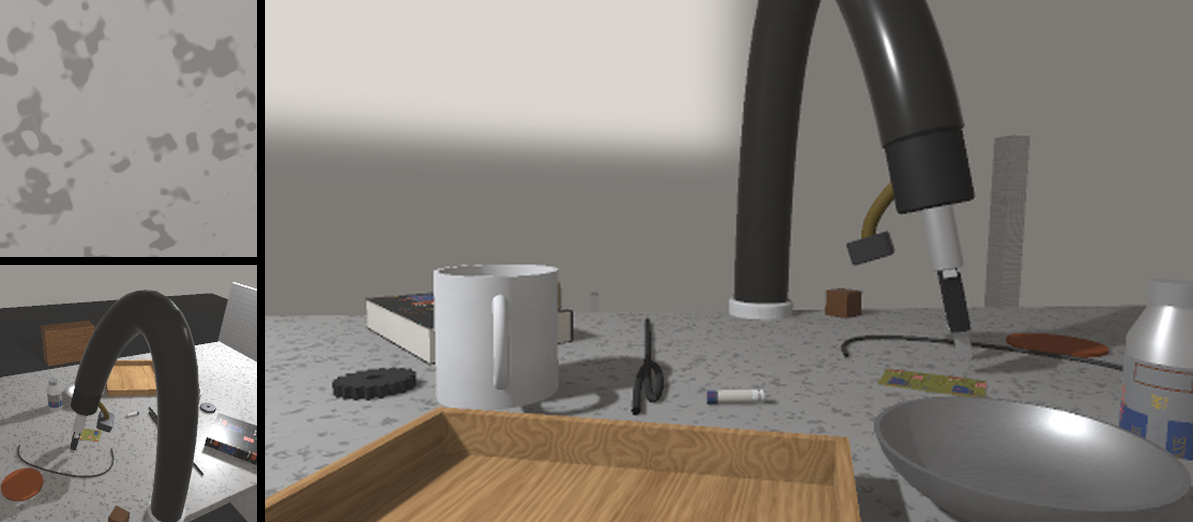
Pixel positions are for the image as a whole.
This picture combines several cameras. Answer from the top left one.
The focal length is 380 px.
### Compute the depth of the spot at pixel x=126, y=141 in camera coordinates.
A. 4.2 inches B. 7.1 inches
A.

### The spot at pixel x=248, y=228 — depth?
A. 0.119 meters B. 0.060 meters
A.

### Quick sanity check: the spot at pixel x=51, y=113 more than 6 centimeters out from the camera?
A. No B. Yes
B.

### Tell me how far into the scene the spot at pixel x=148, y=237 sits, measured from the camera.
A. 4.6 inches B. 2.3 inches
A.

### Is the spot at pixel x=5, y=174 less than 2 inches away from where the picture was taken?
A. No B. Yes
A.

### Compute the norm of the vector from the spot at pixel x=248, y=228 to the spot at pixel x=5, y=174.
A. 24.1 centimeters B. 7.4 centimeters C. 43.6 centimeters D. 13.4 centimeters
B.

